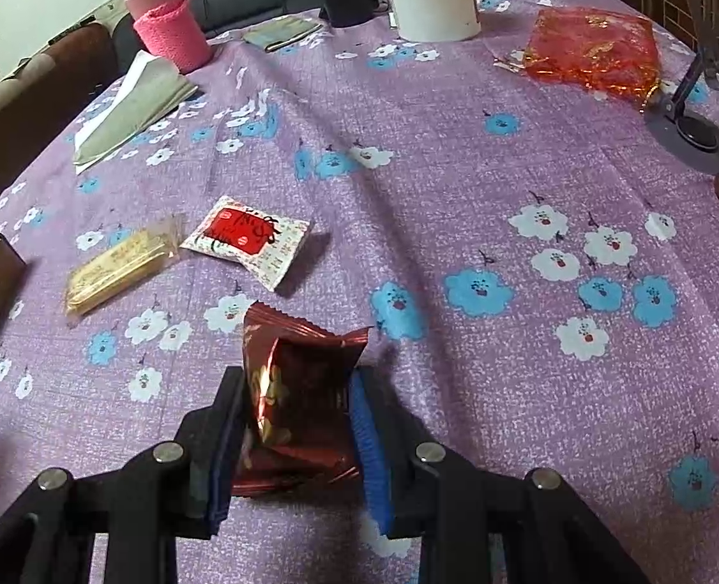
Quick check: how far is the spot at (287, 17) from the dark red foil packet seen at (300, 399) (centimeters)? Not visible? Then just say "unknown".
around 58.1 cm

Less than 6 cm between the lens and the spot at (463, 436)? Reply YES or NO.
NO

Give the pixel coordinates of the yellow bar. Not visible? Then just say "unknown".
(124, 262)

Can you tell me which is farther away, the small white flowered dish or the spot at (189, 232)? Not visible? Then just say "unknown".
unknown

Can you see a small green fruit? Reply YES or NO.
NO

